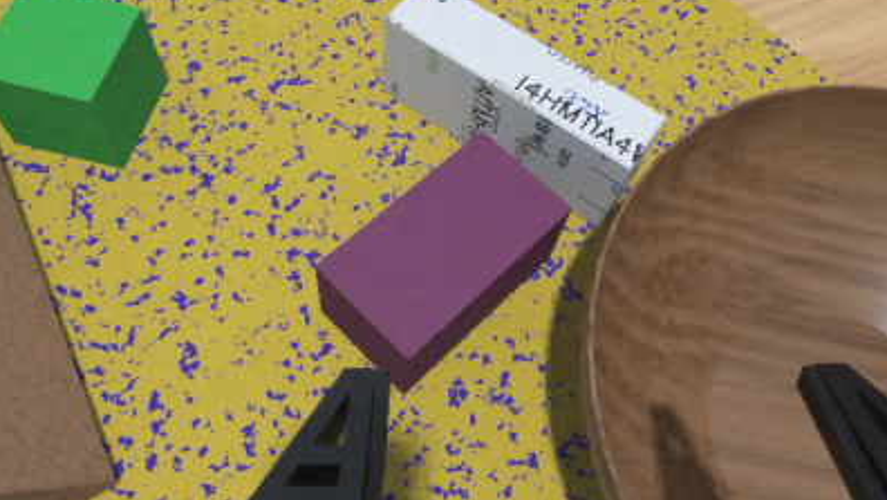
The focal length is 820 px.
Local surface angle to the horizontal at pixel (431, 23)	0°
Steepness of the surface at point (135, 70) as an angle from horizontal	90°
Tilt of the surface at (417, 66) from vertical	0°
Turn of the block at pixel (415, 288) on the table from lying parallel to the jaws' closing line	45°
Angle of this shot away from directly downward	26°
